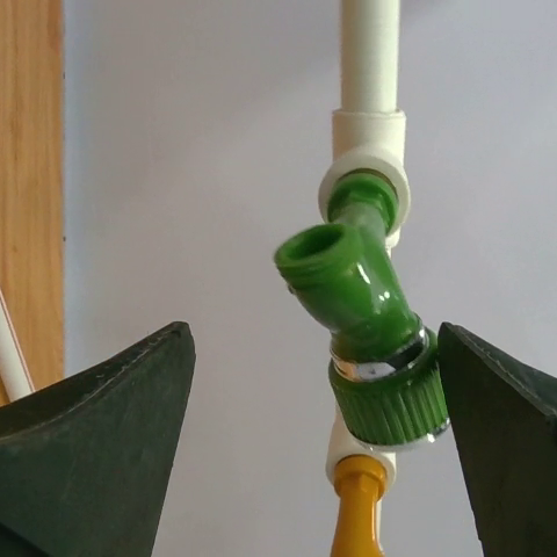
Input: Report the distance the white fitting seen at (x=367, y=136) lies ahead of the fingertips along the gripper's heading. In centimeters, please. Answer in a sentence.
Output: Measured along the approach axis, the fingertips are short of the white fitting seen at (x=367, y=136) by 11 centimeters.
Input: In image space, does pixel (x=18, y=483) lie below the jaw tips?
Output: Yep.
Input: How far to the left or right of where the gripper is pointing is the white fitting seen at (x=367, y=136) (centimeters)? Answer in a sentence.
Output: To be in line with the white fitting seen at (x=367, y=136), the fingertips should slide 3 centimeters right.
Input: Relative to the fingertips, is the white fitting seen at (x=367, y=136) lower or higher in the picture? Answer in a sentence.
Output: The white fitting seen at (x=367, y=136) is higher in the picture.
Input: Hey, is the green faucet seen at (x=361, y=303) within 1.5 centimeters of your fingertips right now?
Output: nope
